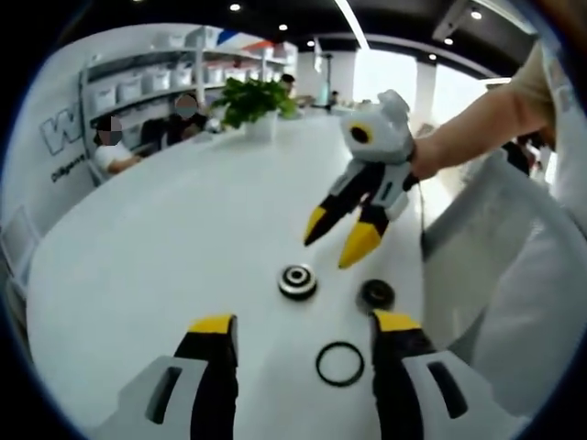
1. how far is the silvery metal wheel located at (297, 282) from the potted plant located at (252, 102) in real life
about 0.723 m
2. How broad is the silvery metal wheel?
about 0.040 m
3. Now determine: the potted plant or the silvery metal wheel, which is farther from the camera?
the potted plant
